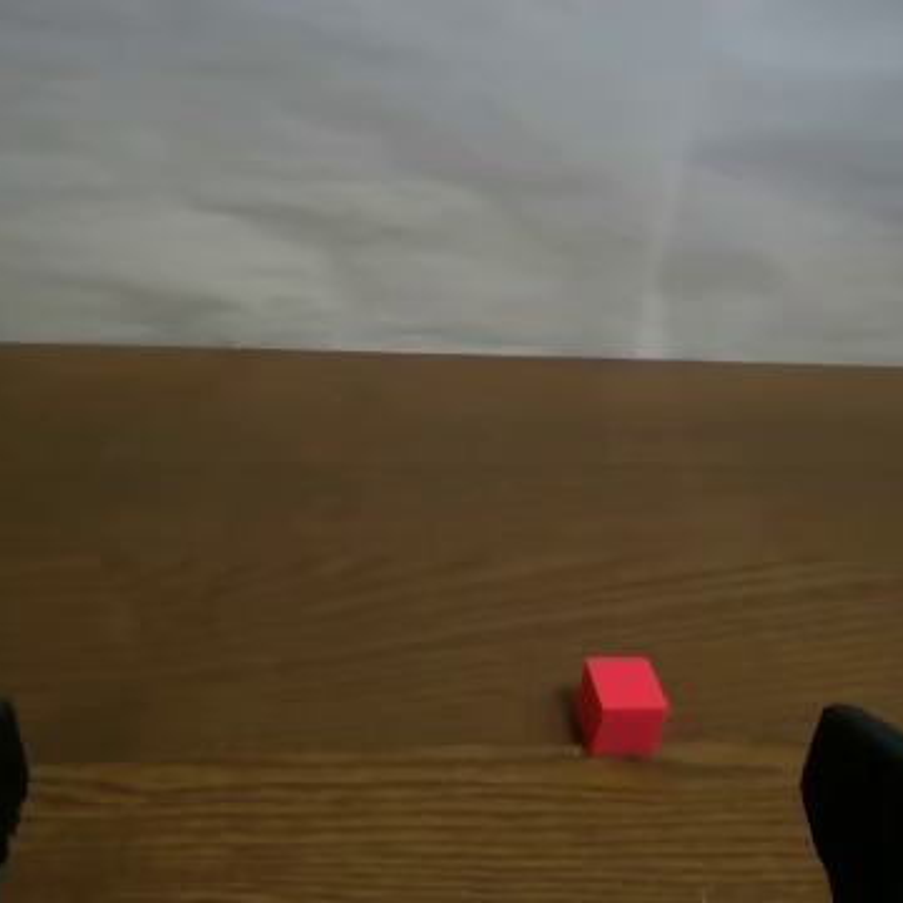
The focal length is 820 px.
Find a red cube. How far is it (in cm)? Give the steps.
Pixel: (618, 693)
Edge pixels: (623, 658), (623, 756)
Size in the image = 756 - 658 = 98 px
True size ≈ 3.7 cm
Depth = focal length · true size / size in the image = 820 · 3.7 / 98 = 31.0 cm
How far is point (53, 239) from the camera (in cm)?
58.9
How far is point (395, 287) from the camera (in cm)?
62.7
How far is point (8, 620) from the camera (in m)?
0.36
